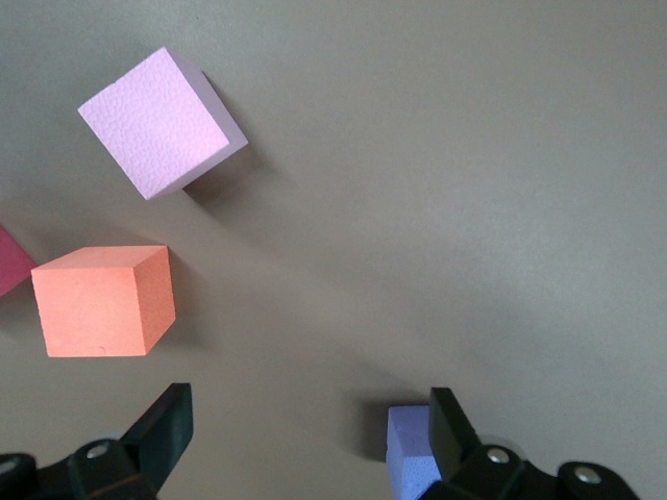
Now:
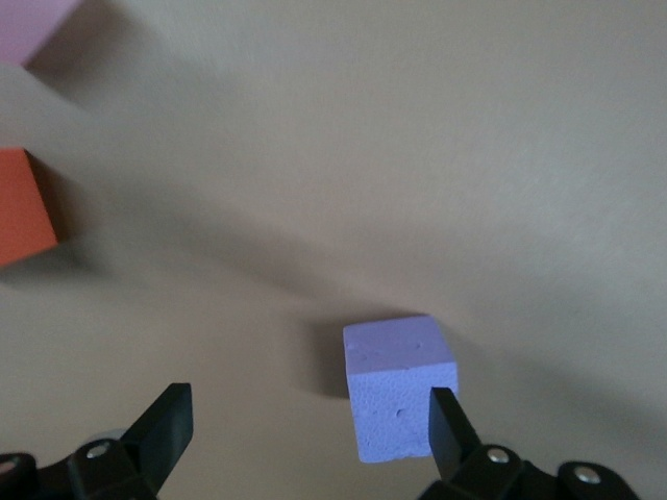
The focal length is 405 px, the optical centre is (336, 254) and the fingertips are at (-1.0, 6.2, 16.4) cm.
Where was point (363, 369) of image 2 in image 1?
[414, 452]
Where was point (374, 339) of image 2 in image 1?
[416, 423]
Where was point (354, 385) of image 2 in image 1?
[407, 464]
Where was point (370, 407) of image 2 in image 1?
[415, 481]
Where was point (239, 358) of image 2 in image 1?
[301, 422]
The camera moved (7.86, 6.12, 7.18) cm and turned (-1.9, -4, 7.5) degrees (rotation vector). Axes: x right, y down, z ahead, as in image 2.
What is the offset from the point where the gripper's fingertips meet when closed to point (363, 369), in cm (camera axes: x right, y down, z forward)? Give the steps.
Same point in image 1: (414, 452)
Lens distortion: small
Corrected for the turn = (414, 452) rotated by (1.9, 4, -7.5) degrees = (467, 425)
Shift in x = 467 - 363 = 104 px
Pixels from centre = 467 - 336 = 131 px
Depth = (focal length × move right - pixels from centre × move ahead) / shift = (405 × 7.86 - 131 × 7.18) / 104 = (3183.3 - 940.58) / 104 = 2242.72 / 104 = 21.6 cm
Right of the camera = (x - centre x) × depth / focal length = (363 - 336) × 21.6 / 405 = 1.4 cm
Down from the camera = (y - centre y) × depth / focal length = (369 - 254) × 21.6 / 405 = 6.1 cm
Offset = (right, down, depth) - fingertips = (1.4, 6.1, 21.6) - (-1.0, 6.2, 16.4) = (2.4, -0.1, 5.2) cm
Between the fingers? no
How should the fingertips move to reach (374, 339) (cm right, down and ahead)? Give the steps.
Same point in image 1: (416, 423)
Lens distortion: small
Corrected for the turn = (416, 423) rotated by (1.9, 4, -7.5) degrees = (465, 397)
Shift in x = 465 - 374 = 91 px
Pixels from centre = 465 - 336 = 129 px
Depth = (focal length × move right - pixels from centre × move ahead) / shift = (405 × 7.86 - 129 × 7.18) / 91 = (3183.3 - 926.22) / 91 = 2257.08 / 91 = 24.8 cm
Right of the camera = (x - centre x) × depth / focal length = (374 - 336) × 24.8 / 405 = 2.3 cm
Down from the camera = (y - centre y) × depth / focal length = (339 - 254) × 24.8 / 405 = 5.2 cm
Offset = (right, down, depth) - fingertips = (2.3, 5.2, 24.8) - (-1.0, 6.2, 16.4) = (3.3, -1.0, 8.4) cm
Between the fingers? no
